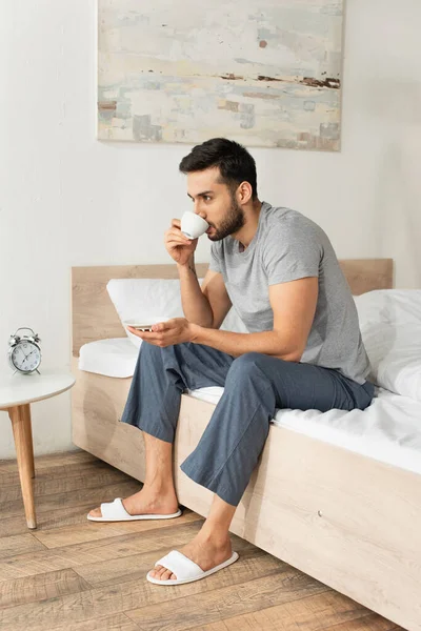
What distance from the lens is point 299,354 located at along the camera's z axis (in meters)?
2.19

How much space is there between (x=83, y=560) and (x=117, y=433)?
708 mm

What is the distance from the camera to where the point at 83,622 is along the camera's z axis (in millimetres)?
1839

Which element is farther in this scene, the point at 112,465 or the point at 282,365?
the point at 112,465

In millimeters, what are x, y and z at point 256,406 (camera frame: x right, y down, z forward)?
(111, 220, 2070)

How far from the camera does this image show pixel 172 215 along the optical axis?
3314 millimetres

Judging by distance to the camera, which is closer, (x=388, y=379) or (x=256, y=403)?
(x=256, y=403)

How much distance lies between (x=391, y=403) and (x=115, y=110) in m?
1.53

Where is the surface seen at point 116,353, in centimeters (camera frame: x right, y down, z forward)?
(-32, 13, 287)

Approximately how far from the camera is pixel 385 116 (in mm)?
3740

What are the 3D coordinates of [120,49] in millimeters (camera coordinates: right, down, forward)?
(-326, -964, 3102)

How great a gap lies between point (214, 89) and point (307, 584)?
1963mm

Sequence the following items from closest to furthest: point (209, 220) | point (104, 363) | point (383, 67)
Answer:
point (209, 220) < point (104, 363) < point (383, 67)

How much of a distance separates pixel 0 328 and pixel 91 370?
0.36 m

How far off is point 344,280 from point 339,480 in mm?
658

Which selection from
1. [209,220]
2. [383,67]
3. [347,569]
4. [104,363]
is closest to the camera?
[347,569]

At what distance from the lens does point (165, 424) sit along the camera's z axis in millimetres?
2465

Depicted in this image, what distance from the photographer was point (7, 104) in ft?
9.70

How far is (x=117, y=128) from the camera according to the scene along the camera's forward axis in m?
3.13

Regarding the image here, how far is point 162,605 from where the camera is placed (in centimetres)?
193

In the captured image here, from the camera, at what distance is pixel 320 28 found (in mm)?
3496

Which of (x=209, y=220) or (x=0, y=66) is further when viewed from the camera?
(x=0, y=66)

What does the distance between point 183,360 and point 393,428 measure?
0.70 m
